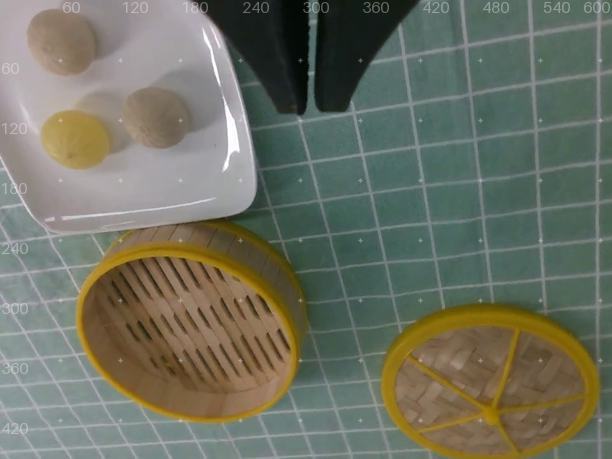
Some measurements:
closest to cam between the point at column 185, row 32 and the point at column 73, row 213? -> The point at column 185, row 32.
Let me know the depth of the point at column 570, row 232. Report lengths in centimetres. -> 50.3 cm.
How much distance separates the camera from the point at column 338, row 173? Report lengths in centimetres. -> 51.2 cm.
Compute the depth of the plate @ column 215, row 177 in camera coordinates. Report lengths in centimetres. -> 52.2 cm.
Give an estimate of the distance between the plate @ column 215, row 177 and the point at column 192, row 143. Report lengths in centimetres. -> 3.7 cm.
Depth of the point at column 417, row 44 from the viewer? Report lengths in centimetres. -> 44.1 cm.
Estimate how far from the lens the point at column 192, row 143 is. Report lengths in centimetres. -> 50.8 cm.
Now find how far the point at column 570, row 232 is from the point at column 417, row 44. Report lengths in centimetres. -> 21.7 cm.
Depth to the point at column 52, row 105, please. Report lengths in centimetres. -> 51.6 cm.
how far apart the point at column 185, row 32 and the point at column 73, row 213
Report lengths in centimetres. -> 23.6 cm.
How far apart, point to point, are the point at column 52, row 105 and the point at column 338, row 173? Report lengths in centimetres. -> 25.7 cm.
